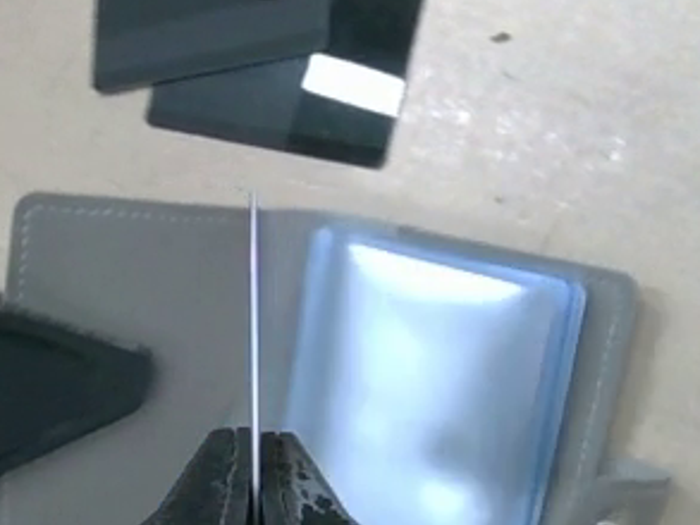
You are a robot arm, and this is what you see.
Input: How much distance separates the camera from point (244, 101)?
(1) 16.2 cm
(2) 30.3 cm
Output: 2
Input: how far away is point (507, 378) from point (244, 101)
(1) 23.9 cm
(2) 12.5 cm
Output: 2
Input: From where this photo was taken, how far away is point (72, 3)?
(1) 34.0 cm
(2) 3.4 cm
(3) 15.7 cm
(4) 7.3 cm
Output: 1
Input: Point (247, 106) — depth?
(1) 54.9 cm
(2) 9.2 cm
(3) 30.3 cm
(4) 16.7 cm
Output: 3
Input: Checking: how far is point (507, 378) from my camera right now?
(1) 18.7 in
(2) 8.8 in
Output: 2
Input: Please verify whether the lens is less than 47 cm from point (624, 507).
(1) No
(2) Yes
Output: 2
